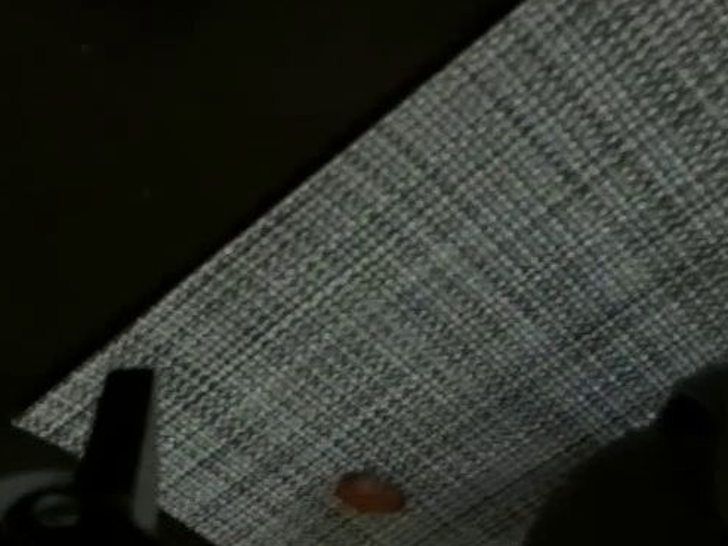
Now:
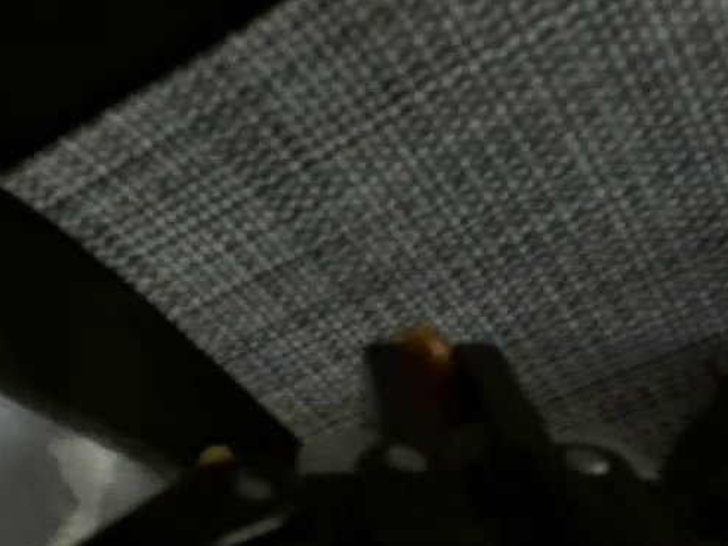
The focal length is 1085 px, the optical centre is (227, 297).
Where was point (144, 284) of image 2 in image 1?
hidden
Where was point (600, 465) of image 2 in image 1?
on the gripper
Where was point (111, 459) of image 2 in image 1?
out of view
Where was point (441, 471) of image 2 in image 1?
on the gripper
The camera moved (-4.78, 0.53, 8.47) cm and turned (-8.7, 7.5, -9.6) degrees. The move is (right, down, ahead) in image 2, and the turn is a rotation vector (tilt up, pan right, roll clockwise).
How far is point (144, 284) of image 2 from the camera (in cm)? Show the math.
Match in image 1: hidden, so can't triangulate
Estimated depth ≈ 18.6 cm
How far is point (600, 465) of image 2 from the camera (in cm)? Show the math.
Match in image 1: it moves with the camera, so can't triangulate
Estimated depth ≈ 12.7 cm
